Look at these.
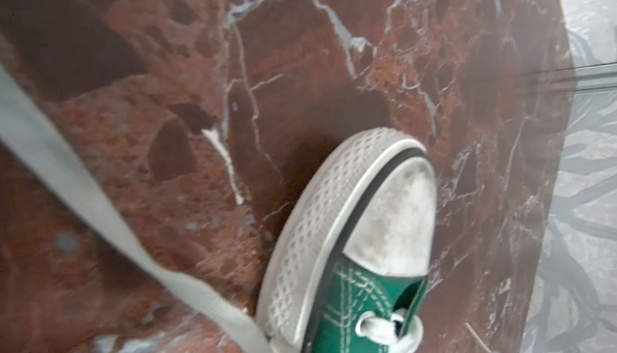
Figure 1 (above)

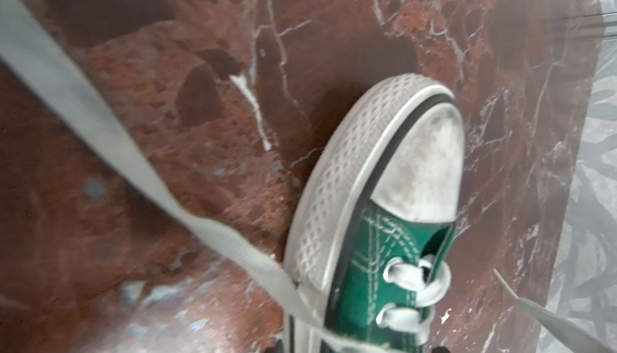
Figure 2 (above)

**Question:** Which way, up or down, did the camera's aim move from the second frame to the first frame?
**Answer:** up

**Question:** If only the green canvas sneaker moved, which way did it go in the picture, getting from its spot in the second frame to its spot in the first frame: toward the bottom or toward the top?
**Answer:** toward the bottom

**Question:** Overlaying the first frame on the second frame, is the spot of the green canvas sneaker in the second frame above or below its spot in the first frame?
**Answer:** above

